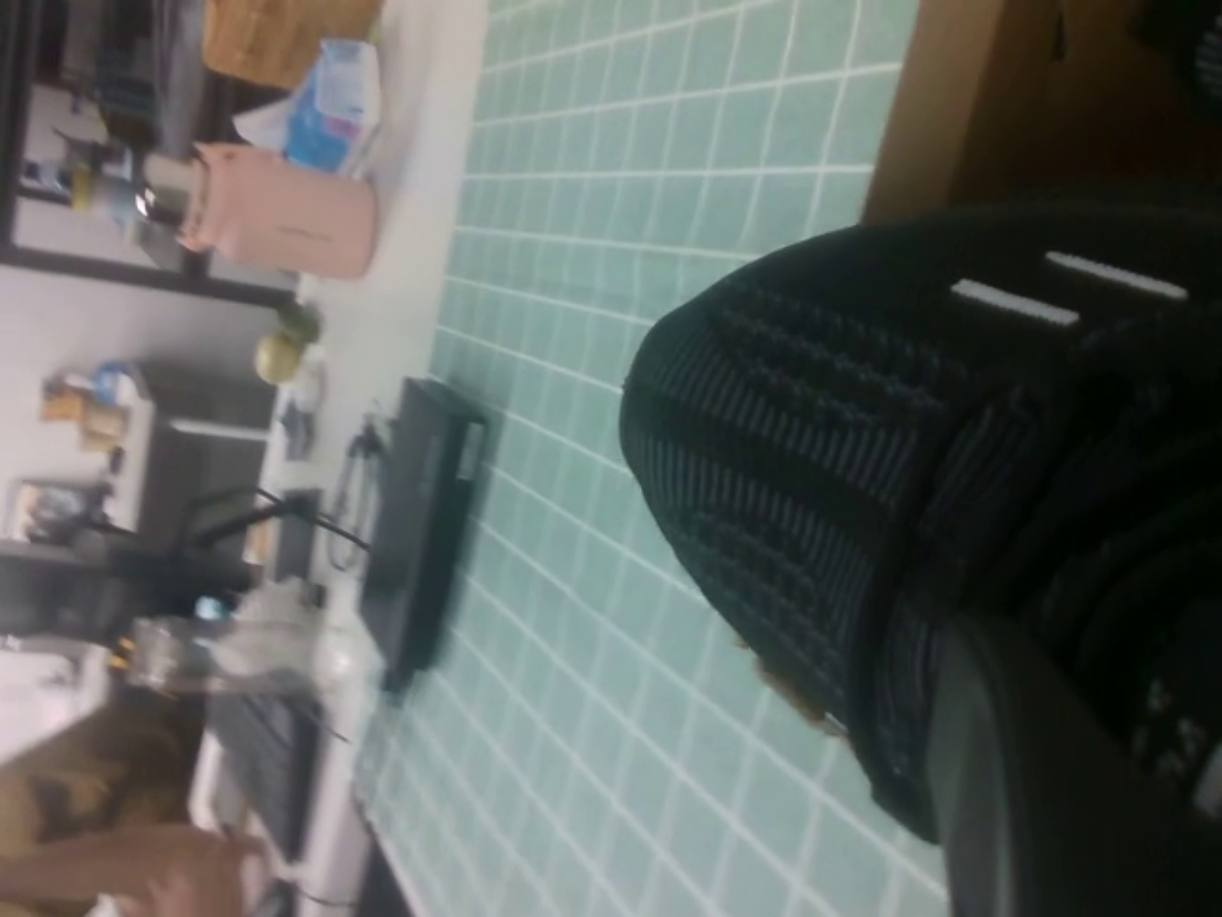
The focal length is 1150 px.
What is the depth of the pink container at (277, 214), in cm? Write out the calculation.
Physical span ≈ 11.5 cm
Edges: (272, 266), (291, 165)
Span in the image = √((291 - 272)² + (266 - 165)²) = 103 px
Depth = focal length × physical span / span in the image = 1150 × 11.5 / 103 = 128.4 cm
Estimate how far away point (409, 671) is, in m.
0.911
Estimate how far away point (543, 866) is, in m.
0.703
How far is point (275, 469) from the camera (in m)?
1.664
